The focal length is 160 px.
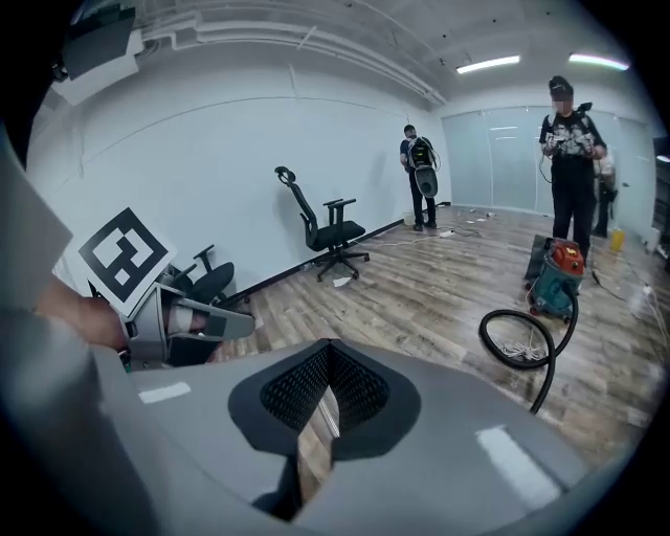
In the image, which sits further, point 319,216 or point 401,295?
point 319,216

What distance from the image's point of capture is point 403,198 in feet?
9.338

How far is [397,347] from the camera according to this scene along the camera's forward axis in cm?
78.1

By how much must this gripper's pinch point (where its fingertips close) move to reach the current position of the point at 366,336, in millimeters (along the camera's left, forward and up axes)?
(-216, 796, -409)

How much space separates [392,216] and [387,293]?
2.004 metres

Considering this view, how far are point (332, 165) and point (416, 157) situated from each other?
47.09 inches

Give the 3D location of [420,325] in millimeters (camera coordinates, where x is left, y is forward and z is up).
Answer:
(-539, 864, -395)

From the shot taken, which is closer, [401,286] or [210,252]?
[401,286]

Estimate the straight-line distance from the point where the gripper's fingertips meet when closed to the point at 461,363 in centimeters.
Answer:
90.2

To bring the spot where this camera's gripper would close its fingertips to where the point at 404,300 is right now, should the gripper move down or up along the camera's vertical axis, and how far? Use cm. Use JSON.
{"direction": "down", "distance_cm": 24.3}

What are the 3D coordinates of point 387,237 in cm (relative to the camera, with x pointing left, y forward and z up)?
(-87.7, 242.8, 38.0)

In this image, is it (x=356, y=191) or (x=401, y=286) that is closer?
(x=401, y=286)

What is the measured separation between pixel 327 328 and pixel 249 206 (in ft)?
4.698

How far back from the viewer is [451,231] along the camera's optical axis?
2.020m

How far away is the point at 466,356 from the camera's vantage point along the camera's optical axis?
1.920 feet

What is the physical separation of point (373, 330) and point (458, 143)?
4.768 meters

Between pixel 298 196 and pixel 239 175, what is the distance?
72.9 centimetres

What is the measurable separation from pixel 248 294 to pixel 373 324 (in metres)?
1.470

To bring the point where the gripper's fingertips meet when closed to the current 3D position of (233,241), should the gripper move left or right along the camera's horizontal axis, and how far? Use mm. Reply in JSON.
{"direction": "left", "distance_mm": 1046}

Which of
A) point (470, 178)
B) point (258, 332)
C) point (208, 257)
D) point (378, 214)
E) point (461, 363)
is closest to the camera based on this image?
point (461, 363)

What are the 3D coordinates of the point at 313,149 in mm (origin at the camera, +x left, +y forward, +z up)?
(239, 1738, 1399)

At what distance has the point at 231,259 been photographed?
1.555m

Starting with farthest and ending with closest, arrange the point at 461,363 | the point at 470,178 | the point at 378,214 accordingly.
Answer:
1. the point at 470,178
2. the point at 378,214
3. the point at 461,363

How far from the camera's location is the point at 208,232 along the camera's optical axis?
136.4 cm

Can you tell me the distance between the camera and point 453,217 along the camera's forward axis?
2.655m

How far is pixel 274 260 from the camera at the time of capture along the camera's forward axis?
6.002 feet

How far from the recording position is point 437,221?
8.569ft
